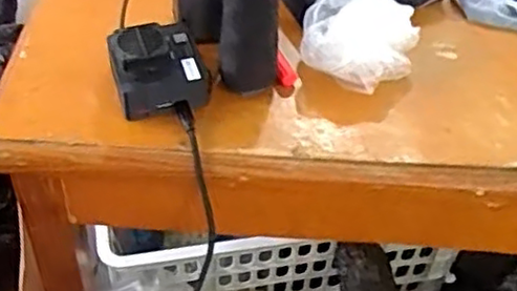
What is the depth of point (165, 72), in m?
0.557
